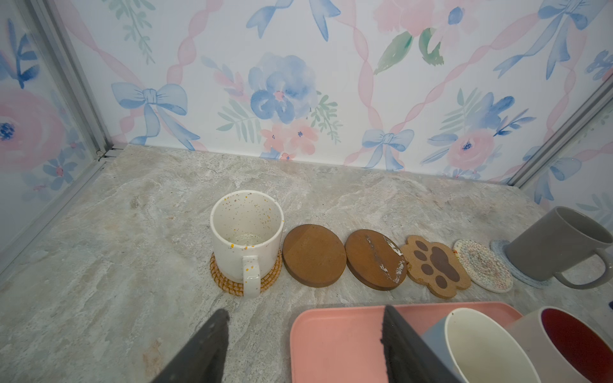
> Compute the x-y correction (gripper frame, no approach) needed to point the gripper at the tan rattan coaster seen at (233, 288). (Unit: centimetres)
In gripper coordinates, pointing the fingers straight at the tan rattan coaster seen at (233, 288) calls for a shift of 9.5 centimetres left and 15.4 centimetres down.
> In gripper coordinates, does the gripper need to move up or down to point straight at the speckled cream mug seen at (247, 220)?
For pointing at the speckled cream mug seen at (247, 220), the required vertical shift in the end effector's frame is down.
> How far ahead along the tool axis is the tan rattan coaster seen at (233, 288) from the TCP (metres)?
0.148 metres forward.
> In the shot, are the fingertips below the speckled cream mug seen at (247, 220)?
Yep.
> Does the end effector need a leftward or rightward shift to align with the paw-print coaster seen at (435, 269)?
Right, judging by the image.
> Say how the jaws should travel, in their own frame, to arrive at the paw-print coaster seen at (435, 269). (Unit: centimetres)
Measured from the fingertips in the gripper frame, the paw-print coaster seen at (435, 269) lies 23.7 centimetres right, 19.5 centimetres down and 22.3 centimetres forward.
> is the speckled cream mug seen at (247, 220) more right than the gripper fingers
Nope.
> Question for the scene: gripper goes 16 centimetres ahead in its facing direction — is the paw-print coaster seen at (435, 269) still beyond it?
Yep.
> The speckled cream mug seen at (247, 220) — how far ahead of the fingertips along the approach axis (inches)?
About 8.4 inches.
